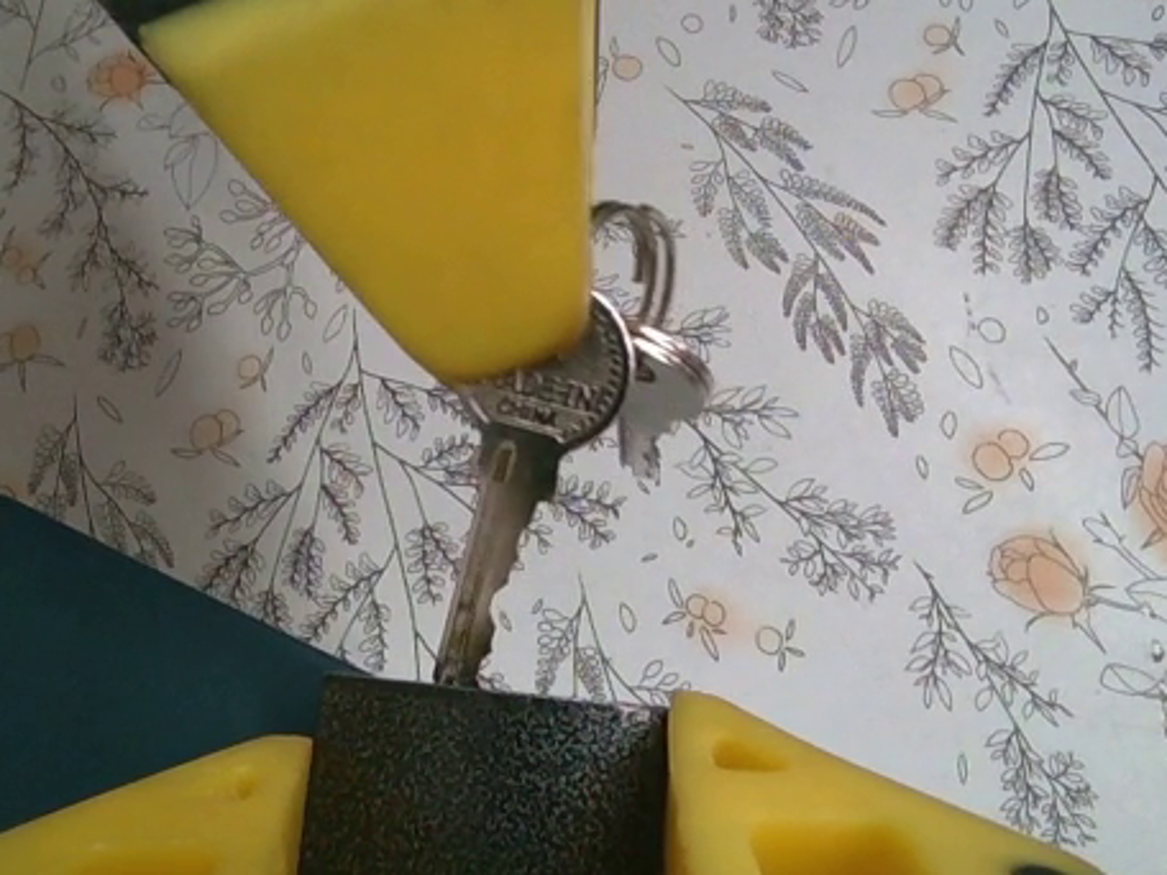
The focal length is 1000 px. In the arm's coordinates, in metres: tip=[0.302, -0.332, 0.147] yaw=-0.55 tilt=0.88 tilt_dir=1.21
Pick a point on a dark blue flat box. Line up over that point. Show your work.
Dark blue flat box: pixel (11, 715)
Spot straight below the gripper: (473, 770)
Offset right in the image ≈ -0.052 m
Offset up in the image ≈ 0.007 m
Image right, in the arm's axes = (cos(yaw), sin(yaw)) = (cos(-0.55), sin(-0.55)) = (0.853, -0.523)
Image up, in the arm's axes = (-sin(yaw), cos(yaw)) = (0.523, 0.853)
Move = offset right × image right + offset up × image up = -0.052 × (0.853, -0.523) + 0.007 × (0.523, 0.853) = (-0.041, 0.033) m
Goal = tip + move = (0.302, -0.332) + (-0.041, 0.033) = (0.261, -0.299) m
Length of the move = √((-0.041)² + 0.033²) = 0.053 m
Lined up to begin with (within 0.02 m)? 0.053 ≥ 0.02, so no
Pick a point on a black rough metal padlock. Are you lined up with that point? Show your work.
Black rough metal padlock: pixel (490, 853)
Spot straight below the gripper: (473, 770)
Offset right in the image ≈ 0.003 m
Offset up in the image ≈ -0.007 m
Image right, in the arm's axes = (cos(yaw), sin(yaw)) = (cos(-0.55), sin(-0.55)) = (0.853, -0.523)
Image up, in the arm's axes = (-sin(yaw), cos(yaw)) = (0.523, 0.853)
Move = offset right × image right + offset up × image up = 0.003 × (0.853, -0.523) + (-0.007) × (0.523, 0.853) = (-0.001, -0.008) m
Goal = tip + move = (0.302, -0.332) + (-0.001, -0.008) = (0.301, -0.340) m
Length of the move = √((-0.001)² + (-0.008)²) = 0.008 m
Lined up (within 0.02 m)? 0.008 < 0.02, so yes
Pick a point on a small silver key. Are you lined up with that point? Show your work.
Small silver key: pixel (510, 497)
Spot straight below the gripper: (473, 770)
Offset right in the image ≈ 0.006 m
Offset up in the image ≈ 0.023 m
Image right, in the arm's axes = (cos(yaw), sin(yaw)) = (cos(-0.55), sin(-0.55)) = (0.853, -0.523)
Image up, in the arm's axes = (-sin(yaw), cos(yaw)) = (0.523, 0.853)
Move = offset right × image right + offset up × image up = 0.006 × (0.853, -0.523) + 0.023 × (0.523, 0.853) = (0.017, 0.016) m
Goal = tip + move = (0.302, -0.332) + (0.017, 0.016) = (0.319, -0.316) m
Length of the move = √(0.017² + 0.016²) = 0.023 m
Lined up (within 0.02 m)? 0.023 ≥ 0.02, so no
